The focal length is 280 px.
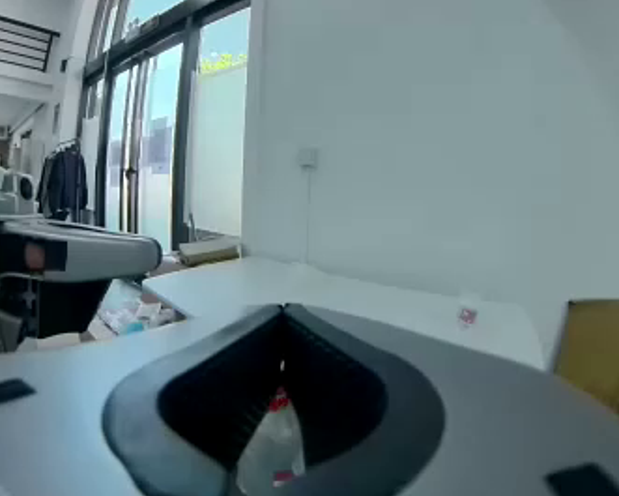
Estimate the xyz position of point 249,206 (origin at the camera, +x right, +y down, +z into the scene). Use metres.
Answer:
(-0.298, -0.199, 1.382)

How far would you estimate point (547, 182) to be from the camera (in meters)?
0.799

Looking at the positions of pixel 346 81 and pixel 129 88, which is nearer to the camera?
pixel 346 81

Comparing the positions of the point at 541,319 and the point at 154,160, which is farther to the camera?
the point at 154,160

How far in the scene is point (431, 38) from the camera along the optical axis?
0.845 m

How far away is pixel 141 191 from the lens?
7.759ft

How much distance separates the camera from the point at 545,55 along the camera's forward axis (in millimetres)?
681

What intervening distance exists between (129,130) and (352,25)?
2.376 metres

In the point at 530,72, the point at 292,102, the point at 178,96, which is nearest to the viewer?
the point at 530,72

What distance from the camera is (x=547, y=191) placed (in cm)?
80.7

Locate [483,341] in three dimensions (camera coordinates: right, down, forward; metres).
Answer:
(0.407, 0.238, 0.635)

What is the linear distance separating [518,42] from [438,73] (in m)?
0.330

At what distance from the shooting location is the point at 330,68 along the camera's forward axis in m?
1.056

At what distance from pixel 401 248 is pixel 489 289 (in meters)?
0.357

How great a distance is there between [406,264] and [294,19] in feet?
4.077

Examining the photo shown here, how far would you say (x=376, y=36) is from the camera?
933 mm

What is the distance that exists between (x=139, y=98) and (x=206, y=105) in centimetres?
101.5

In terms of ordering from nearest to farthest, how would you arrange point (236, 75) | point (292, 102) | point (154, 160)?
point (292, 102), point (236, 75), point (154, 160)

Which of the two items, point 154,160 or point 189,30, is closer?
point 189,30

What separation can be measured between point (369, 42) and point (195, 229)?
1.744m

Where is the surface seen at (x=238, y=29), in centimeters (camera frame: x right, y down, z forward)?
(-51.9, -156.5, 160.5)

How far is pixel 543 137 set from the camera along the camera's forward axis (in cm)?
76.9

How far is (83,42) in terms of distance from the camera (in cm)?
259.1
